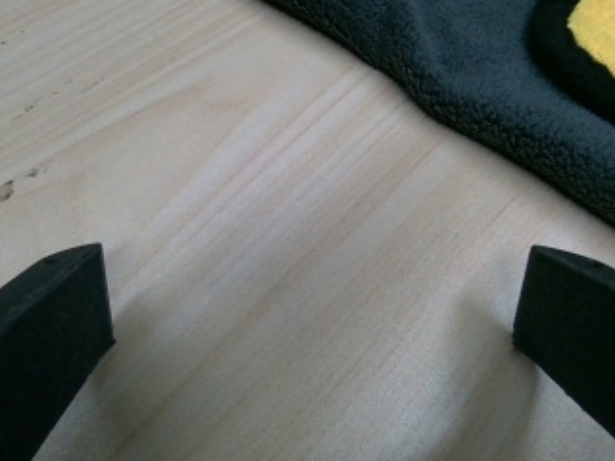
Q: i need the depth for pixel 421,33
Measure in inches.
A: ~5.1in.
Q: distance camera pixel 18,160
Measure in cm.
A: ~11.3cm.
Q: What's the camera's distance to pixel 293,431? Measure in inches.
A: ~3.4in.
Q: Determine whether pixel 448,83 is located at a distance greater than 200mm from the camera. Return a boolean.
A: False
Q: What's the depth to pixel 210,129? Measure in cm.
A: ~12.2cm.
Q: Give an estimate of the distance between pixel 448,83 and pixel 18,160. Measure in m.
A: ~0.126m.
